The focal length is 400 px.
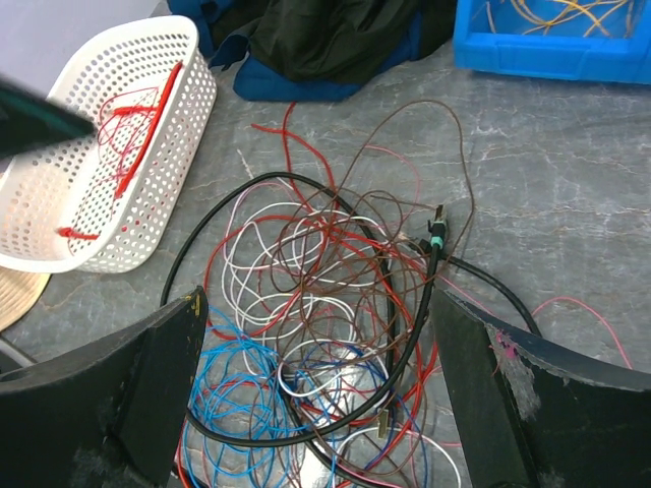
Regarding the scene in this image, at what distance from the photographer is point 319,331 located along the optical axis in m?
0.36

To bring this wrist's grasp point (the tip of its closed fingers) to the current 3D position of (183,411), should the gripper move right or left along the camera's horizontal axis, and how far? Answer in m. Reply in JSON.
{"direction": "left", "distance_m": 0.042}

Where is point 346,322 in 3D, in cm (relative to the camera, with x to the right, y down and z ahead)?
(2.0, 7.0, 35.9)

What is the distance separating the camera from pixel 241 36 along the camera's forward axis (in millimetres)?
452

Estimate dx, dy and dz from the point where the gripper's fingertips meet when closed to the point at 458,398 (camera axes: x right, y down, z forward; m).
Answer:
(0.043, 0.026, -0.028)

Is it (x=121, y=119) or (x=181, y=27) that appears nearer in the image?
(x=181, y=27)

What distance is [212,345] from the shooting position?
1.320 ft

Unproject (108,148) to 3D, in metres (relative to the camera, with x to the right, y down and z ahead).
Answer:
(-0.320, -0.142, 0.586)

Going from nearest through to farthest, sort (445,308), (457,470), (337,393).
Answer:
(445,308)
(457,470)
(337,393)

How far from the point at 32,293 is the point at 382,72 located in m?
0.53

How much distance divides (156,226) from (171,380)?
380mm

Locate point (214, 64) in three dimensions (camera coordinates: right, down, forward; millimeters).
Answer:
(-133, -219, 479)

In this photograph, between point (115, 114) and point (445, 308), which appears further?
point (115, 114)

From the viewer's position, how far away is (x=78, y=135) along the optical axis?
0.21m

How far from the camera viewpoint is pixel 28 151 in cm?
19.8

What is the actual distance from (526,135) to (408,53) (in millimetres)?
164

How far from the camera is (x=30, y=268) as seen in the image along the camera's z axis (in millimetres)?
415

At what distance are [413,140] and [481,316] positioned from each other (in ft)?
1.09

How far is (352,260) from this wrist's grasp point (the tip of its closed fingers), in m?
0.23

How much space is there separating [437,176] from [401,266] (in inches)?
3.94

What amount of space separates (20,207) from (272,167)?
0.34 metres

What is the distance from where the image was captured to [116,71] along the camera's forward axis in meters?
0.60

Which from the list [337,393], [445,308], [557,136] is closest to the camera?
[445,308]

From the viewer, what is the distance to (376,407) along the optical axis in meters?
0.32

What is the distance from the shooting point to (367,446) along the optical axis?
0.32m

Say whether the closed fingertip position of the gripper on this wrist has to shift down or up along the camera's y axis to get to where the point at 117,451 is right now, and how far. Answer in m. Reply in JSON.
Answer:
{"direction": "down", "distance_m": 0.024}

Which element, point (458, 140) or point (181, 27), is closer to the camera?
point (458, 140)
